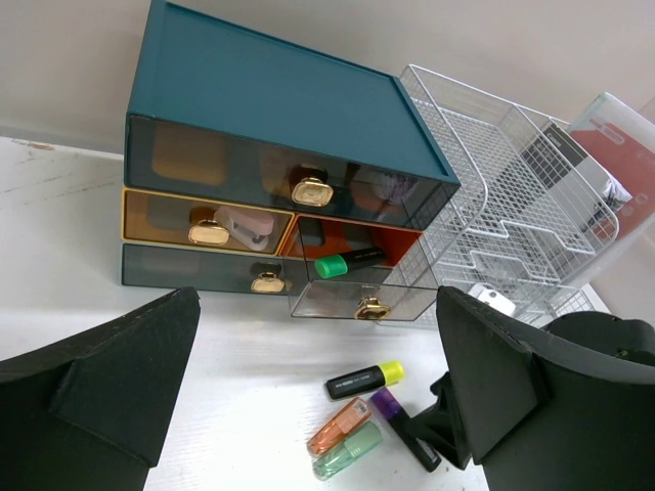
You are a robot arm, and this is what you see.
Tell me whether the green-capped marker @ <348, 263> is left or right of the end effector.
right
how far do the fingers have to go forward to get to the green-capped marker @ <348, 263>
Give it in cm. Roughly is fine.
21
